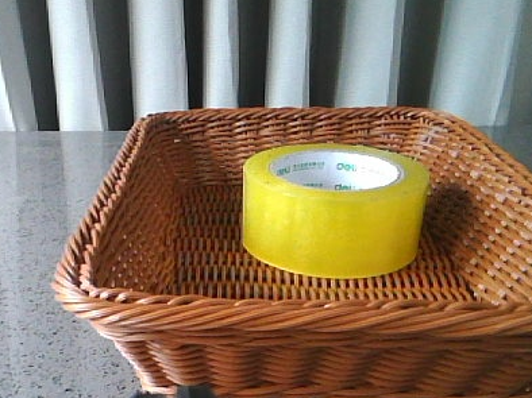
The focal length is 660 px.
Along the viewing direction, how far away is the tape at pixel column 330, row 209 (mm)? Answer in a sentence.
In camera coordinates, the tape at pixel column 330, row 209 has a depth of 375 millimetres.
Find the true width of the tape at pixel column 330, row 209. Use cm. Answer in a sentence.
The span of the tape at pixel column 330, row 209 from edge to edge is 10.8 centimetres.
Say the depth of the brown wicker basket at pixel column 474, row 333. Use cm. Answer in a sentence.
From the viewpoint of this photo, the brown wicker basket at pixel column 474, row 333 is 23.8 centimetres away.
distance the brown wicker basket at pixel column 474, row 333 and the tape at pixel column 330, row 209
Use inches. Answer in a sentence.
The brown wicker basket at pixel column 474, row 333 and the tape at pixel column 330, row 209 are 5.9 inches apart.
